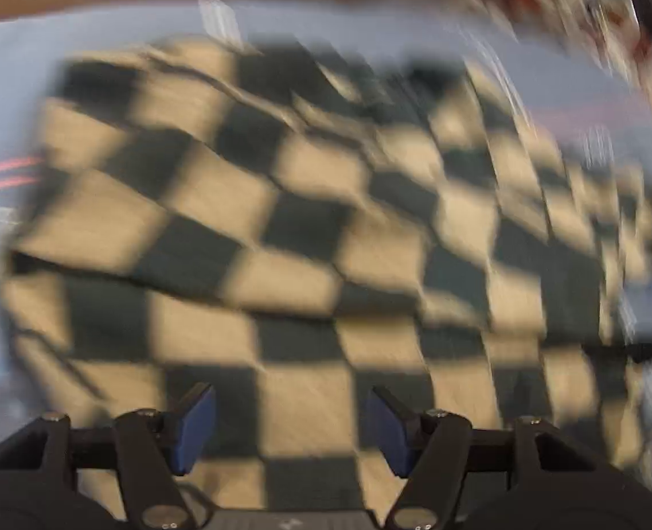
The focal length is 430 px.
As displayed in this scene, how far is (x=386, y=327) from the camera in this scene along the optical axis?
24.6cm

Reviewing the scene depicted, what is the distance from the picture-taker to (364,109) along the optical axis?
31.4cm

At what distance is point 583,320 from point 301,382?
0.230 meters

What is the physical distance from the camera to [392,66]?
0.378m

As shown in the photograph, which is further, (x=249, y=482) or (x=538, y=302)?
(x=538, y=302)

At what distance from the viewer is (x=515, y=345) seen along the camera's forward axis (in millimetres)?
271

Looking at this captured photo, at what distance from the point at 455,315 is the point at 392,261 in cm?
5.2

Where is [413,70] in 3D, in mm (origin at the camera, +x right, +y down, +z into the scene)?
(85, -183, 369)

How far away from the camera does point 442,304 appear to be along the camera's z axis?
0.254m

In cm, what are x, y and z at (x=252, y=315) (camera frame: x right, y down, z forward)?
(-3.9, 2.7, 22.5)

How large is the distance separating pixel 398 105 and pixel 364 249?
0.493 ft

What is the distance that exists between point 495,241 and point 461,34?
0.999 feet

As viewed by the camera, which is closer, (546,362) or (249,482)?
(249,482)

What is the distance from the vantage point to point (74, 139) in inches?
8.74

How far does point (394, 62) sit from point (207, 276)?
0.293 meters

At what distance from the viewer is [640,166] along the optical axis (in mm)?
412

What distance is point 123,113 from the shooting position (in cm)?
23.8

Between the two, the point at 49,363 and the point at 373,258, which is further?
the point at 373,258

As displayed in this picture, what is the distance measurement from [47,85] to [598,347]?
18.88 inches

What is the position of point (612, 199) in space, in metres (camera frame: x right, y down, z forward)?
(0.309, -0.074, 0.379)

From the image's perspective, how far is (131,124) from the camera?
236mm
